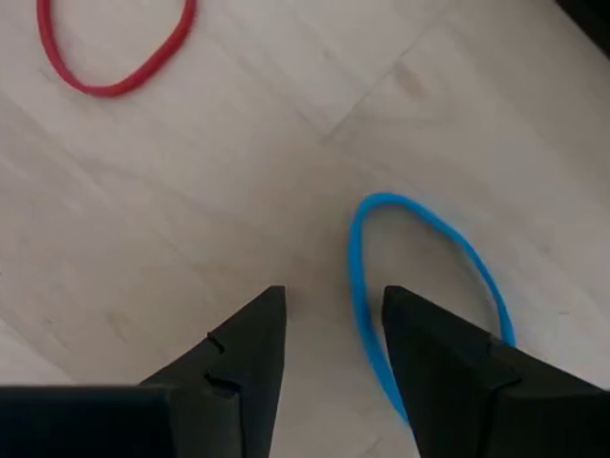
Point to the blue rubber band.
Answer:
(356, 270)

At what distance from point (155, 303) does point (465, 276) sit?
7.7 cm

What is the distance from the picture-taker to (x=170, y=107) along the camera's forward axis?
9.6 centimetres

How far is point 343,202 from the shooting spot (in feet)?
0.324

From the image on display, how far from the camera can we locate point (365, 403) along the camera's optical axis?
105 millimetres

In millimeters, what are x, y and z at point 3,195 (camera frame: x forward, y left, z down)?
(98, 74, -8)

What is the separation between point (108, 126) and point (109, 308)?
0.045 meters

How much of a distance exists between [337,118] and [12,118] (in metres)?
0.078

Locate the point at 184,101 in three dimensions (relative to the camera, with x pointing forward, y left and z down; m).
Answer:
(0.096, 0.028, -0.030)

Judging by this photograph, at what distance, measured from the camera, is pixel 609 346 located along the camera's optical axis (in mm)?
104

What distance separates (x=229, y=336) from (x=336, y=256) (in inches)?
1.42

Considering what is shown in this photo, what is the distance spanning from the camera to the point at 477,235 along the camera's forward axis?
3.95 inches

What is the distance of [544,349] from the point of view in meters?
0.104

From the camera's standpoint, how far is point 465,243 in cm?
9.9

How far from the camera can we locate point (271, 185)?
0.098 m
